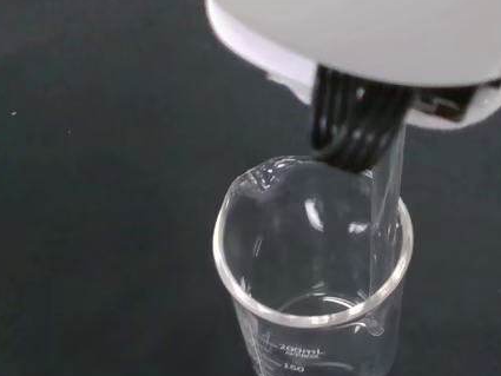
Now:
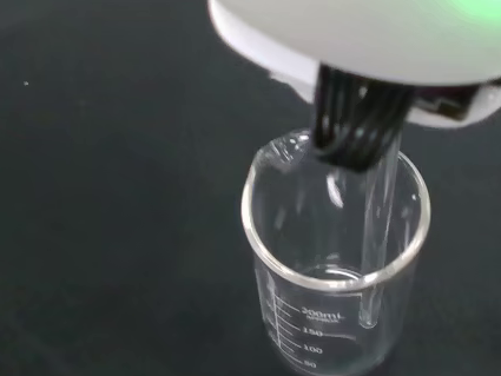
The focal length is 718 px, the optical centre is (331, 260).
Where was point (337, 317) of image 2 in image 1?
[317, 353]
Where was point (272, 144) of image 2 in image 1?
[250, 173]
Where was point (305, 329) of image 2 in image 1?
[287, 365]
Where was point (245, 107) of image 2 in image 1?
[232, 131]
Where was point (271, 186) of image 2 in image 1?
[246, 218]
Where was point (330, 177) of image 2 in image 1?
[309, 202]
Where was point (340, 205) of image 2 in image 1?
[321, 230]
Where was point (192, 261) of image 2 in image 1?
[176, 292]
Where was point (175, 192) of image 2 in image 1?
[159, 221]
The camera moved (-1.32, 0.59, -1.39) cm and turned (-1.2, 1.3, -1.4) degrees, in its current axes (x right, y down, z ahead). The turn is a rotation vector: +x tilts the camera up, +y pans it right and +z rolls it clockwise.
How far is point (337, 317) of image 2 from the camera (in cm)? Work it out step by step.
Match in image 1: (317, 353)
Lens distortion: small
Without the rotation = (317, 353) rotated by (1.2, -1.3, 1.4) degrees = (299, 337)
Shift in x = 299 - 337 = -38 px
Pixels from centre = 299 - 331 = -32 px
Depth = (focal length * move right - pixels from centre * move ahead) / shift = (718 * (-1.32) - (-32) * (-1.39)) / (-38) = (-947.76 - 44.48) / (-38) = -992.24 / (-38) = 26.1 cm
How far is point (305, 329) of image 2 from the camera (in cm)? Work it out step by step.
Match in image 1: (287, 365)
Lens distortion: small
Without the rotation = (287, 365) rotated by (1.2, -1.3, 1.4) degrees = (268, 349)
Shift in x = 268 - 305 = -37 px
Pixels from centre = 268 - 331 = -63 px
Depth = (focal length * move right - pixels from centre * move ahead) / shift = (718 * (-1.32) - (-63) * (-1.39)) / (-37) = (-947.76 - 87.57) / (-37) = -1035.33 / (-37) = 28.0 cm
